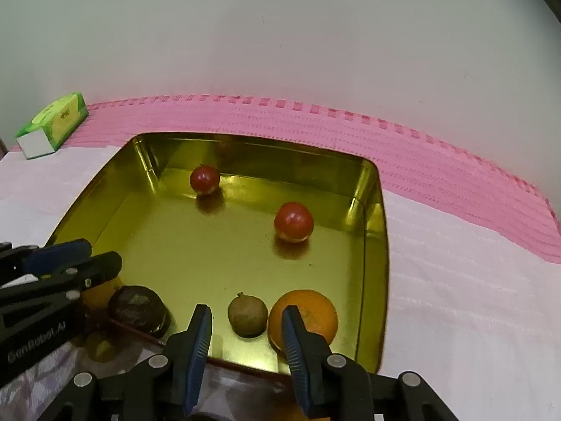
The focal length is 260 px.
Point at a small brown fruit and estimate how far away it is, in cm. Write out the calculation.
Position in the image: (246, 314)
Opposite edges: (243, 338), (251, 295)
Size in the image = sqrt((251 - 243)**2 + (338 - 295)**2) = 44 px
Physical size ~ 2.8 cm
Distance = focal length * physical size / size in the image = 260 * 2.8 / 44 = 16.5 cm
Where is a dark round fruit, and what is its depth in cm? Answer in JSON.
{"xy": [137, 308], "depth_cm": 15.2}
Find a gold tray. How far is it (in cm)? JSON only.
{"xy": [377, 256], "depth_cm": 15.4}
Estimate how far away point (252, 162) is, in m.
0.232
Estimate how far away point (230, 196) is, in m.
0.237
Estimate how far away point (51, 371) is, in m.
0.148
